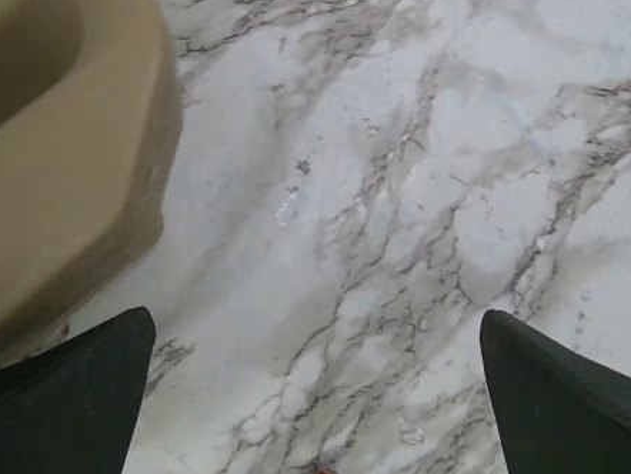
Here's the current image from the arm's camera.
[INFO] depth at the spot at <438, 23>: 306 mm.
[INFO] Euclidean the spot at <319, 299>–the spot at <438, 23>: 165 mm.
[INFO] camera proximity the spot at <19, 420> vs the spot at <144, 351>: The spot at <19, 420>.
